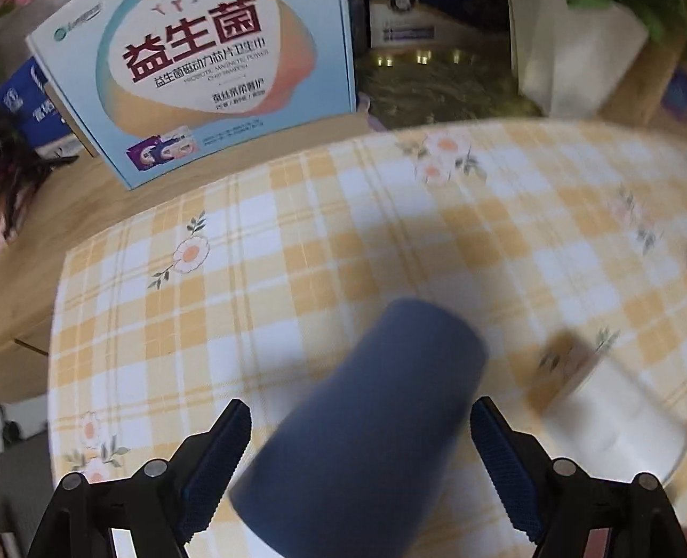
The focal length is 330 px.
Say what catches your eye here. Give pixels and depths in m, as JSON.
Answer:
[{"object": "blue-white box", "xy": [200, 65], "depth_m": 0.233}, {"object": "dark blue cup", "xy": [361, 438], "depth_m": 0.102}, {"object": "checked tablecloth", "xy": [307, 256], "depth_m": 0.207}]

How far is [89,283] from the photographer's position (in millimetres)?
223

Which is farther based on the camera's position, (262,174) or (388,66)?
(388,66)

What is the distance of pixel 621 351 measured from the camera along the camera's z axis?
0.499 ft

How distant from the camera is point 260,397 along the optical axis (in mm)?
166

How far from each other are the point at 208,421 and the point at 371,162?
0.213 metres

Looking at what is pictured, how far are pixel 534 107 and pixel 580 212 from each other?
199 millimetres

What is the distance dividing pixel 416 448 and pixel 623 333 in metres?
0.172

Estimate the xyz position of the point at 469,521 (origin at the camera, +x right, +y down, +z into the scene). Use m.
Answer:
(0.062, 0.120, 0.122)

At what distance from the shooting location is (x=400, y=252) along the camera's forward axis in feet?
0.661

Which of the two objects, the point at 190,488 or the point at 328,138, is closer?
the point at 190,488

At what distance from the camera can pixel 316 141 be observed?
31.2 cm

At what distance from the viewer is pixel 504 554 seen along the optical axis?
0.356ft

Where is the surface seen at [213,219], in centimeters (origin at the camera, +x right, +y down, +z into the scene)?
(-9.9, -4.7, 23.4)

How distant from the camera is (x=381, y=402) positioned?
4.39 inches

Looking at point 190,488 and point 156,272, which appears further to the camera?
point 156,272

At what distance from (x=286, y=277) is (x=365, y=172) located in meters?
0.102

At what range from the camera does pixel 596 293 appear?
6.84 inches
